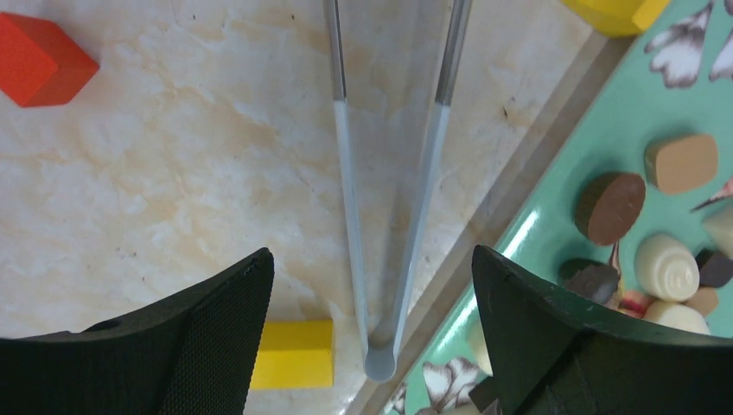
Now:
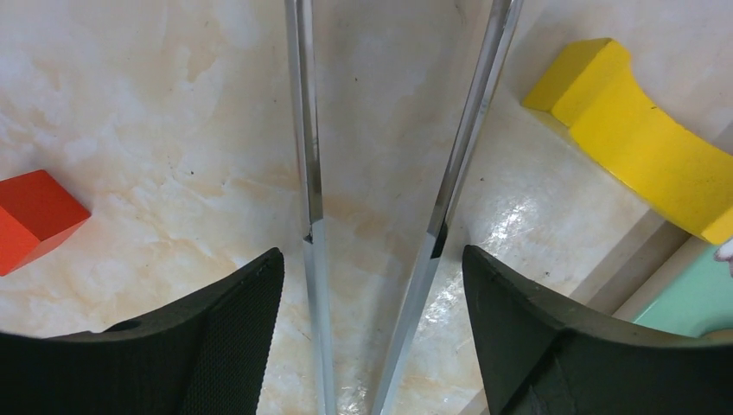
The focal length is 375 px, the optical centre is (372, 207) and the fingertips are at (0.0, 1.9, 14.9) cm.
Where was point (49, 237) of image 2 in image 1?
[66, 67]
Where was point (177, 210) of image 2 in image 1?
[181, 57]
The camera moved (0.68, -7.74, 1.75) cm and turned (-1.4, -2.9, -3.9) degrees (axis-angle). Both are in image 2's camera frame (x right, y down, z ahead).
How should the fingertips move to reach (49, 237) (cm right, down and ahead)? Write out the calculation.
Match in image 1: (66, 67)
Lens distortion: small
Without the rotation = (66, 67) rotated by (1.4, 2.9, 3.9) degrees = (104, 43)
Parallax in y = 43 - 237 = -194 px
Pixels from centre = 43 - 207 = -164 px
Depth = (focal length * move down - pixels from centre * move ahead) / parallax = (375 * (-7.74) - (-164) * 1.75) / (-194) = (-2902.5 - (-287)) / (-194) = -2615.5 / (-194) = 13.5 cm
Right of the camera: about -11.8 cm
Down from the camera: about 1.1 cm
Offset = (right, down, depth) - fingertips = (-11.8, 1.1, 13.5) - (0.0, 1.9, 14.9) = (-11.8, -0.8, -1.4) cm
Between the fingers? no
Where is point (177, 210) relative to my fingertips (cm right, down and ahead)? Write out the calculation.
Match in image 1: (181, 57)
Lens distortion: small
Without the rotation = (181, 57) rotated by (1.4, 2.9, 3.9) degrees = (213, 38)
Parallax in y = 38 - 210 = -172 px
Pixels from centre = 38 - 207 = -169 px
Depth = (focal length * move down - pixels from centre * move ahead) / parallax = (375 * (-7.74) - (-169) * 1.75) / (-172) = (-2902.5 - (-295.75)) / (-172) = -2606.75 / (-172) = 15.2 cm
Right of the camera = (x - centre x) * depth / focal length = (177 - 372) * 15.2 / 375 = -7.9 cm
Down from the camera = (y - centre y) * depth / focal length = (210 - 207) * 15.2 / 375 = 0.1 cm
Offset = (right, down, depth) - fingertips = (-7.9, 0.1, 15.2) - (0.0, 1.9, 14.9) = (-7.9, -1.8, 0.3) cm
Between the fingers? no
